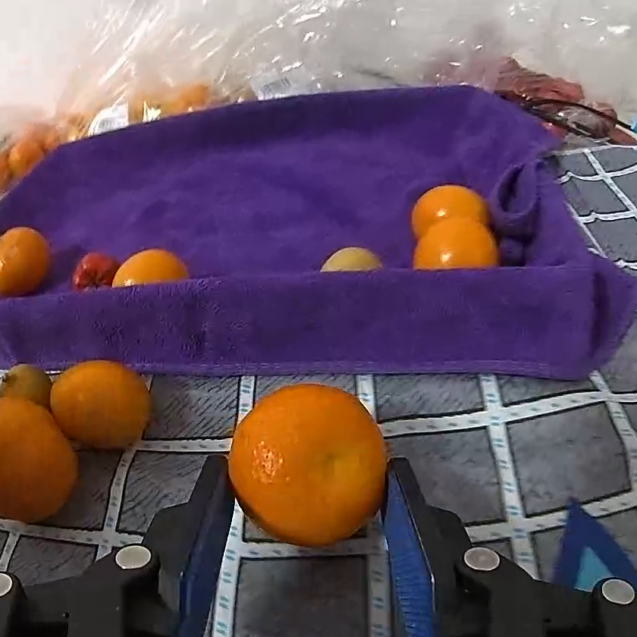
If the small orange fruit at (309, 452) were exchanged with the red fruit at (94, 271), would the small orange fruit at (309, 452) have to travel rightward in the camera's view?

no

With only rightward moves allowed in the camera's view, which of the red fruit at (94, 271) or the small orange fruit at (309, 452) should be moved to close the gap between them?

the red fruit

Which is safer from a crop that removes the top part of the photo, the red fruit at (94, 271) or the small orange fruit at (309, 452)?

the small orange fruit

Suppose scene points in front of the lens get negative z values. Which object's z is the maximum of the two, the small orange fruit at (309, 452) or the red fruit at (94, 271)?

the small orange fruit

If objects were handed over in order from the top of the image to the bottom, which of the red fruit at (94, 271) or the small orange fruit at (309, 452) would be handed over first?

the red fruit

